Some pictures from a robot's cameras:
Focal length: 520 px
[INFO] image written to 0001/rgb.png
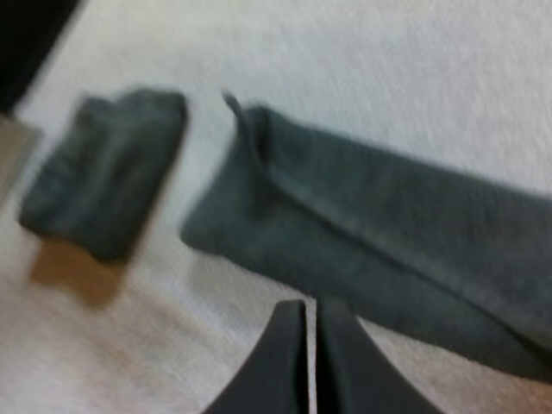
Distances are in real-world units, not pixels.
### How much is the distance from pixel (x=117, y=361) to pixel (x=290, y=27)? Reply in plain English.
Roughly 30.5 centimetres in a straight line.

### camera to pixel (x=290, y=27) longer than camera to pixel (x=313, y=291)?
yes

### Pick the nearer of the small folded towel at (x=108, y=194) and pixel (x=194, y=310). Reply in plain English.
Going with pixel (x=194, y=310).

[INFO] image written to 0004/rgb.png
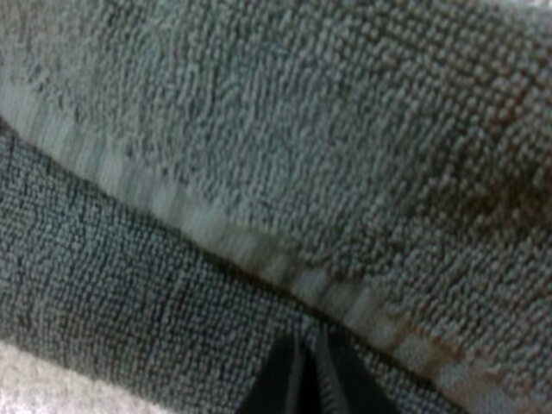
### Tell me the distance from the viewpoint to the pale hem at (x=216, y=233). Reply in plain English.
12.7 centimetres or so.

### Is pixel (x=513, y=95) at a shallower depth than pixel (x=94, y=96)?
yes

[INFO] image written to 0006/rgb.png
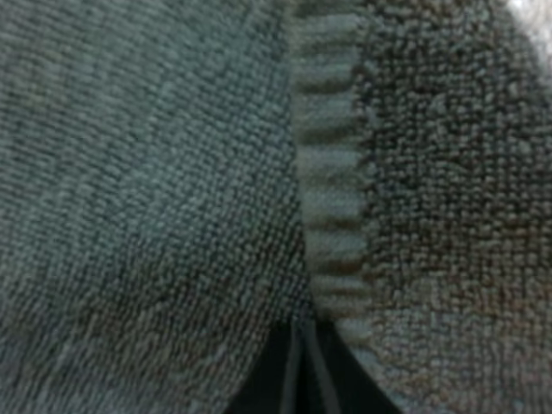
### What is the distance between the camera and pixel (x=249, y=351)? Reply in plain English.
13.1 centimetres from the camera.

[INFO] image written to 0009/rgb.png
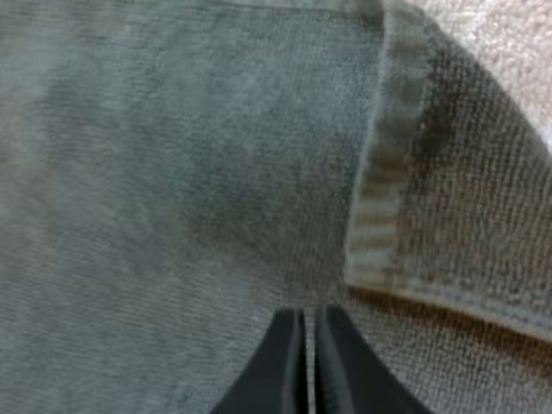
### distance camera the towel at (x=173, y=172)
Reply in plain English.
Roughly 19.4 centimetres from the viewpoint.

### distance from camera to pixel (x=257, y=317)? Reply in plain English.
19.0 centimetres from the camera.

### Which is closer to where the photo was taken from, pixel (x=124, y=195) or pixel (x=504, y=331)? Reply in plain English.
Pixel (x=504, y=331) is nearer.

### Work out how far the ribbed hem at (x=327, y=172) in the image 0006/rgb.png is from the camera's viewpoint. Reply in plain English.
Looks like 12.2 centimetres.

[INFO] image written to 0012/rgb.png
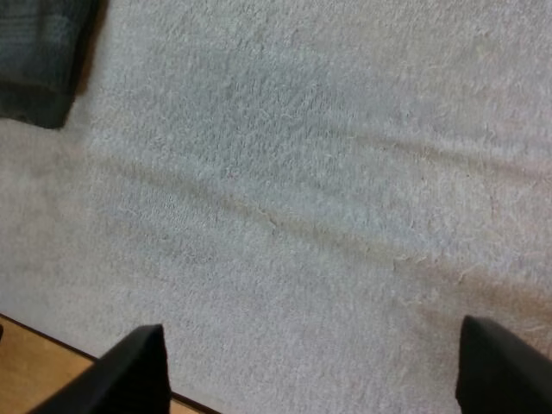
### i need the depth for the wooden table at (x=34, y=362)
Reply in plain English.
42.5 centimetres.

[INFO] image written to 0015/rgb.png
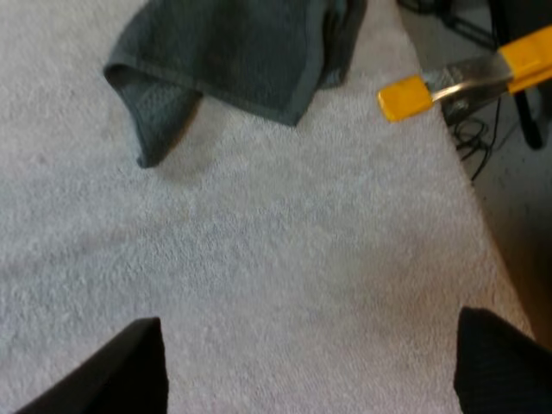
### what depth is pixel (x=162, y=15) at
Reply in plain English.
Looks like 39.6 centimetres.

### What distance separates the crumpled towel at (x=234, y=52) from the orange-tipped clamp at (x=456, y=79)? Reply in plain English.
The distance is about 16.4 centimetres.

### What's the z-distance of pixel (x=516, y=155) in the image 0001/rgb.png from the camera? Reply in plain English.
I'd estimate 31.4 centimetres.

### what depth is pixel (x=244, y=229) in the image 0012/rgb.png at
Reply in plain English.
It's about 36.1 centimetres away.

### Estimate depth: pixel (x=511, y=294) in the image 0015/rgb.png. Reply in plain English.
Depth: 33.8 centimetres.

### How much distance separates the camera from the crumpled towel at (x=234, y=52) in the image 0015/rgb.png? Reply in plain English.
Somewhere near 39.6 centimetres.

